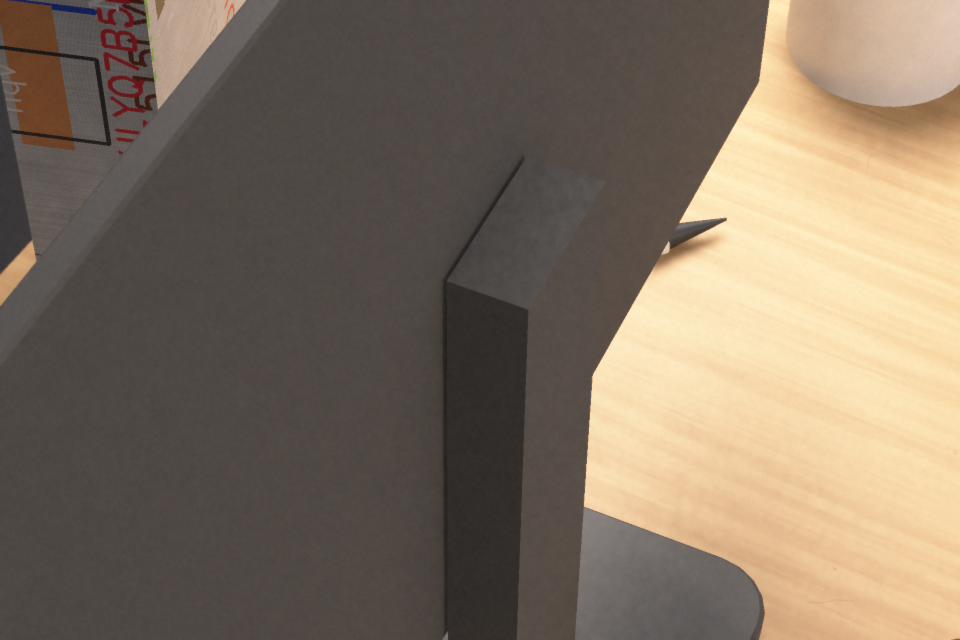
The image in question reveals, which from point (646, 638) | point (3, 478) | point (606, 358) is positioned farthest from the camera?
point (606, 358)

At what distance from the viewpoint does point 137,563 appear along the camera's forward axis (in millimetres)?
528

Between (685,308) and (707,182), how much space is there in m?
0.078

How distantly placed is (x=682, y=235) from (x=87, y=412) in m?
0.602

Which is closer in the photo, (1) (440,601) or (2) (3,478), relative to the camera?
(2) (3,478)

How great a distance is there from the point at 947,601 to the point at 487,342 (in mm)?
331

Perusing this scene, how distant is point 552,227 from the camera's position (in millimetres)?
682

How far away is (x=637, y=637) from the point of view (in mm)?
912

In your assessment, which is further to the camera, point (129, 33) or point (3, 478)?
point (129, 33)

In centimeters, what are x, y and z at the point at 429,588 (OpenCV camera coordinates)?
(-1.6, 8.6, 76.4)

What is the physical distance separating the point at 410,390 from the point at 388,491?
0.107 ft

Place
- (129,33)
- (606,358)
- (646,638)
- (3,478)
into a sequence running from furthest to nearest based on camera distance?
(606,358) → (646,638) → (129,33) → (3,478)

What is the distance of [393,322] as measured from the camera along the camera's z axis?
641mm

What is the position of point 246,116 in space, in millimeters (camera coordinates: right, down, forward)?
(-49, -43, 503)

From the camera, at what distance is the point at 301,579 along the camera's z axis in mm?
640

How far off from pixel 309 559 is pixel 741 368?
408mm

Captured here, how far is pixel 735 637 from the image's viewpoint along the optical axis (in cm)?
91.3

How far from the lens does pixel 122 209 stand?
46.3 centimetres

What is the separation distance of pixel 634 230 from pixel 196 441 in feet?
1.159

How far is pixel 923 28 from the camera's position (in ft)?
3.566

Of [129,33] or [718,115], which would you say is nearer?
[129,33]

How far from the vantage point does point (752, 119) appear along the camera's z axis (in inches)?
43.94

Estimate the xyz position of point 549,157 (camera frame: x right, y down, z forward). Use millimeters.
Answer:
(21, -50, 729)
